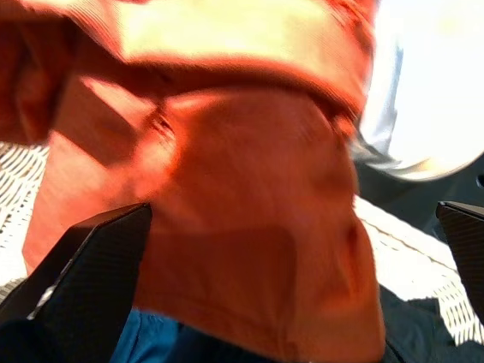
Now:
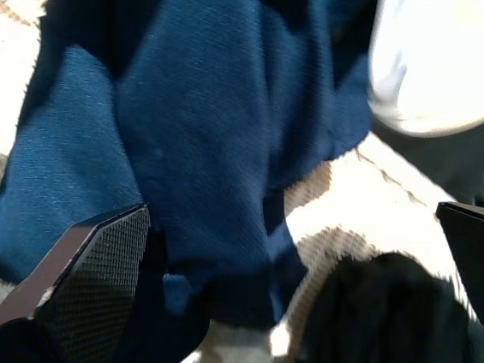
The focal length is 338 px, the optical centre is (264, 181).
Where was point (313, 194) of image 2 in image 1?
hidden
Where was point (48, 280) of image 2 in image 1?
on the gripper
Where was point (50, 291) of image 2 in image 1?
on the gripper
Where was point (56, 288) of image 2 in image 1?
on the gripper
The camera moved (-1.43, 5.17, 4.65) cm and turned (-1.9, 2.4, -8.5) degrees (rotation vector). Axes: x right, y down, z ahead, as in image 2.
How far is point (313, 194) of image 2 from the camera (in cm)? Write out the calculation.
Same point in image 1: hidden, so can't triangulate
Depth ≈ 27.3 cm
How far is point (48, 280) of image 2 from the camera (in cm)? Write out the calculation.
Same point in image 1: it moves with the camera, so can't triangulate
Depth ≈ 6.7 cm
